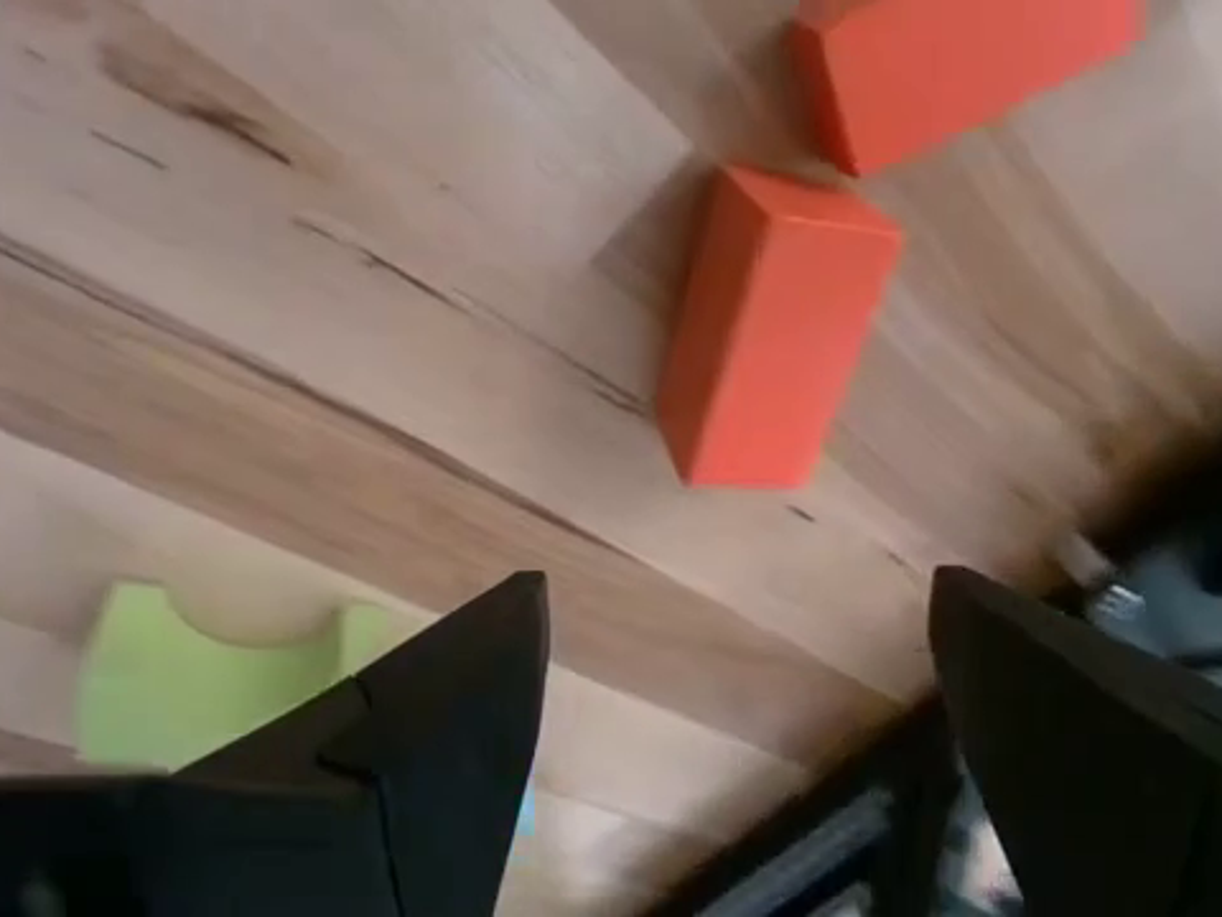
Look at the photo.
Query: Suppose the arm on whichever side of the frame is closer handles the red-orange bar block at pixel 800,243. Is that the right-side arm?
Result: yes
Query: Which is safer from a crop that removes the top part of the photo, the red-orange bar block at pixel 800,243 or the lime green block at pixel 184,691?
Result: the lime green block
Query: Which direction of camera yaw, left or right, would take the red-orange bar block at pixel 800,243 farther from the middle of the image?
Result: left
